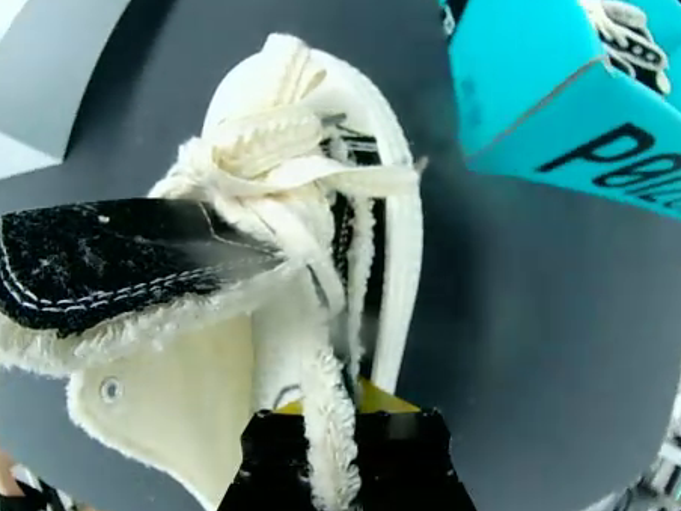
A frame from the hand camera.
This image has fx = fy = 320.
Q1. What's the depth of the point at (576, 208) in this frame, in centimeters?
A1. 23.2

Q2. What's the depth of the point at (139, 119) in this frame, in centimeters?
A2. 22.5

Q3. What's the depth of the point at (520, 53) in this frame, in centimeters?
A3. 13.3

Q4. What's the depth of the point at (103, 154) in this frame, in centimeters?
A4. 22.2

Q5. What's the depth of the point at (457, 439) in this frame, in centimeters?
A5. 21.5

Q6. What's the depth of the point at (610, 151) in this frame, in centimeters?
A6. 14.2

